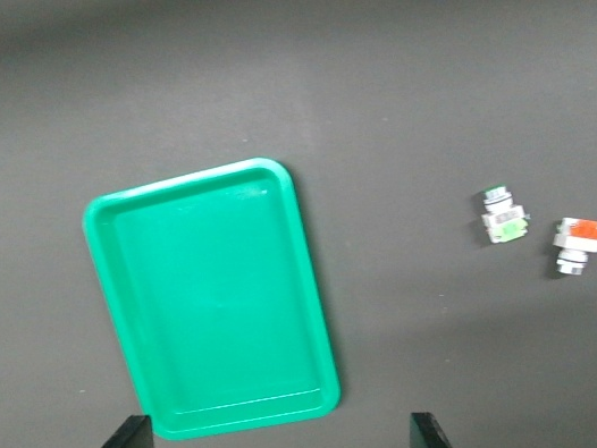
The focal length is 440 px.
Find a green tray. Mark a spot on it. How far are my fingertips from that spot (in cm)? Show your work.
Where the fingertips would meet: at (283, 443), depth ≈ 16.4 cm
Green tray: at (200, 254), depth ≈ 56.0 cm
Forward = object depth - fingertip depth = 56.0 - 16.4 = 39.6 cm
Right of the fingertips ≈ -13.1 cm
Down from the fingertips ≈ -9.1 cm
Total distance = √(forward² + right² + down²) = √(39.6² + (-13.1)² + (-9.1)²) = 42.7 cm
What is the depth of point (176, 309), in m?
0.578
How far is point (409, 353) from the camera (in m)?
0.564
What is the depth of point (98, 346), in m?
0.600
